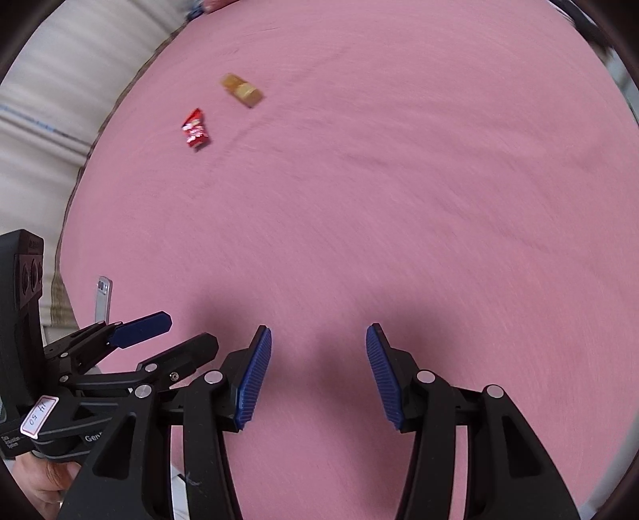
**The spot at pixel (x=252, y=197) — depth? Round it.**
about 27 centimetres

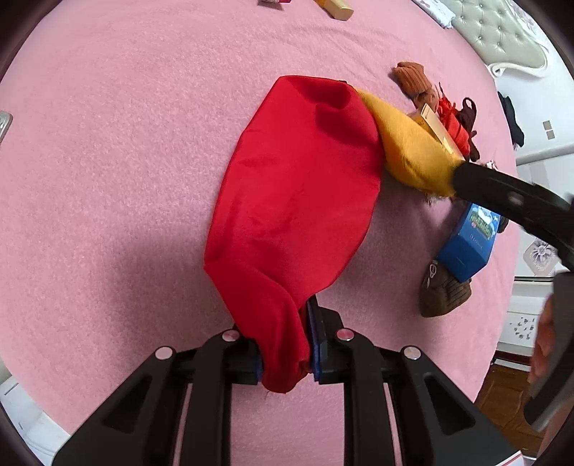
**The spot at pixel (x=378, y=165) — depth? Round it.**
about 13 centimetres

